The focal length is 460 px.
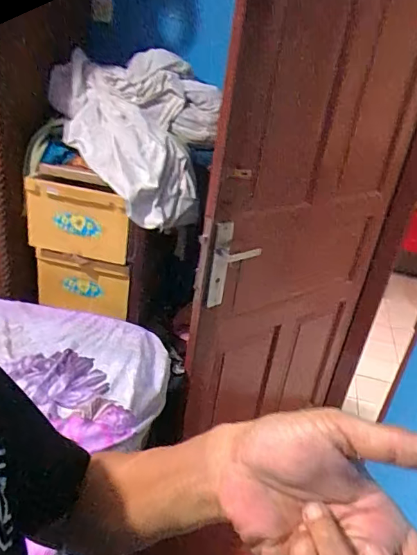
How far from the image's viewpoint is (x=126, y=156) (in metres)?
1.208

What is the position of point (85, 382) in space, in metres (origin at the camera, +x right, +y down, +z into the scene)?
(-0.285, 0.243, 1.056)

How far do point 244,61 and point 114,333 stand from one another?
2.391 ft

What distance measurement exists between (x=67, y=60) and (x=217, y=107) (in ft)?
1.428

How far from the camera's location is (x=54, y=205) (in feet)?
4.013

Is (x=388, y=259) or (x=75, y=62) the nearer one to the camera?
(x=75, y=62)

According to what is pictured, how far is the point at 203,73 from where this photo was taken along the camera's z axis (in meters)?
1.168

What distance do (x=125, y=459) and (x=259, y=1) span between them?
0.792 meters

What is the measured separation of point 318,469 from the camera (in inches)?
10.18

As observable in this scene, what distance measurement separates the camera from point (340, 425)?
263mm

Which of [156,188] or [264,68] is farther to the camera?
[156,188]

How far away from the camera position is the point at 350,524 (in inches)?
10.18

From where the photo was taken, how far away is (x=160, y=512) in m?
0.329

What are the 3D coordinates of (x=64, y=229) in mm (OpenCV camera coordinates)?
(-399, -133, 1260)

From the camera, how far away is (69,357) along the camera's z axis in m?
1.108

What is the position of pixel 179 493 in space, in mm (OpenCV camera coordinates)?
(-20, 147, 310)

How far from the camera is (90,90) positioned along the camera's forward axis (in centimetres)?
123.1

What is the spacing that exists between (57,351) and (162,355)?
0.853ft

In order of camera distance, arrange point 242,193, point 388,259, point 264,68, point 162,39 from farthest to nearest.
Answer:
point 388,259 → point 162,39 → point 242,193 → point 264,68

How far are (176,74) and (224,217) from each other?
413 millimetres

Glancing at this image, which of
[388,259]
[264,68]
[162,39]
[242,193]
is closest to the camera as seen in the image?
[264,68]

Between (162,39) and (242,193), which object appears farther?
(162,39)

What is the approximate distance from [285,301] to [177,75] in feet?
2.371
